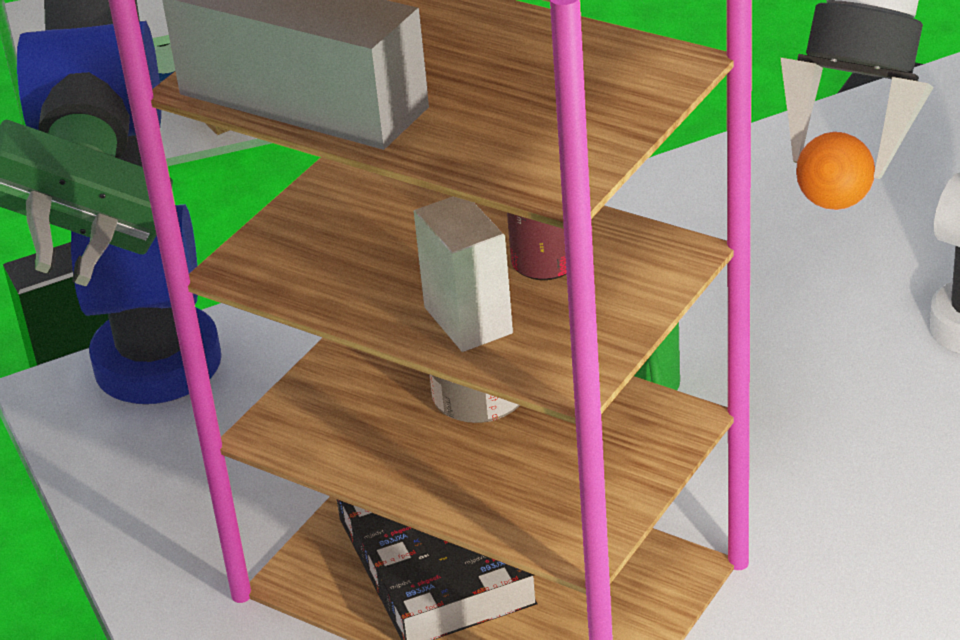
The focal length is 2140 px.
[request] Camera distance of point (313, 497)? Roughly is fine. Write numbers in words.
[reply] One hundred ninety-six centimetres
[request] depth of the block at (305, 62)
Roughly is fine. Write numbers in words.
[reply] One hundred forty-six centimetres
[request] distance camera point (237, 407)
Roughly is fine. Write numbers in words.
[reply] Two hundred seven centimetres
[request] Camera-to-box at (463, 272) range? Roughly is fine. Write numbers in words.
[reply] One hundred fifty-two centimetres
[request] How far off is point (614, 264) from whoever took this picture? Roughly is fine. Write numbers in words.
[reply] One hundred sixty-three centimetres
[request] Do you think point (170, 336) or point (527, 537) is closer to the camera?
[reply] Point (527, 537)
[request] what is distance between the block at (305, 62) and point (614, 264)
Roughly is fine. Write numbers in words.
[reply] Thirty-one centimetres
